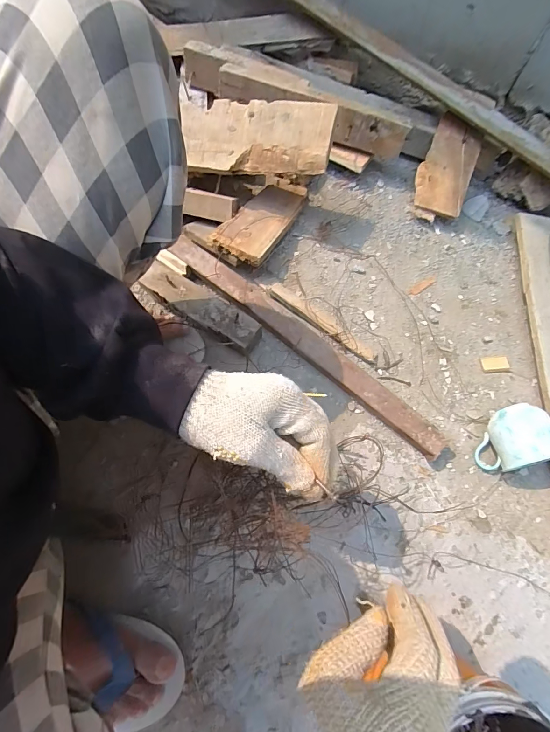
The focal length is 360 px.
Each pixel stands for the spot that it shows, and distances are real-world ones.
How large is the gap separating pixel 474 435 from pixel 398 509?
0.154 m

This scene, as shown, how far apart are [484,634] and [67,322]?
553 mm

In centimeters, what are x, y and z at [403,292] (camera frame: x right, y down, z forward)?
(20.9, -12.0, 58.6)

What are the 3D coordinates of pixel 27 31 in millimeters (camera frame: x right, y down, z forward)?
(-149, -202, 218)

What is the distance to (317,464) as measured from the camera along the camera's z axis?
0.271 meters

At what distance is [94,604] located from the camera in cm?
41.2

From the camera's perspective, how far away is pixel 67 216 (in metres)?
0.250

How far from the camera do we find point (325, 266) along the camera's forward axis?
60.2 cm

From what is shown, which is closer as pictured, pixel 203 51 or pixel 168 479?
pixel 168 479

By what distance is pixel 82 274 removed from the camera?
260mm

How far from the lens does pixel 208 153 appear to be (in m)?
0.556

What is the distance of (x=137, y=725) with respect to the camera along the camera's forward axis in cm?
37.5

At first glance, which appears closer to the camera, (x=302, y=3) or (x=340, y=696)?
(x=340, y=696)

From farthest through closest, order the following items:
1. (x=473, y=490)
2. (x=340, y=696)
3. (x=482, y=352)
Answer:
1. (x=482, y=352)
2. (x=473, y=490)
3. (x=340, y=696)

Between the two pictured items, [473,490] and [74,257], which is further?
[473,490]

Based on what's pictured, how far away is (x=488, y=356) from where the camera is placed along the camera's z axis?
55.2 centimetres

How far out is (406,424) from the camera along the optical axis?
477 mm

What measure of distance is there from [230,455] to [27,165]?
0.235 metres

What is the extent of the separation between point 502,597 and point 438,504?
0.410 feet

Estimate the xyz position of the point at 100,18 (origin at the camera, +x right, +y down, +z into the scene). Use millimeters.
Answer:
(-106, -211, 219)

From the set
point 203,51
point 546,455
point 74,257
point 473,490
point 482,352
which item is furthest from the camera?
point 203,51

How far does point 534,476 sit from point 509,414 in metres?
0.109

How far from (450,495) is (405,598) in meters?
0.266
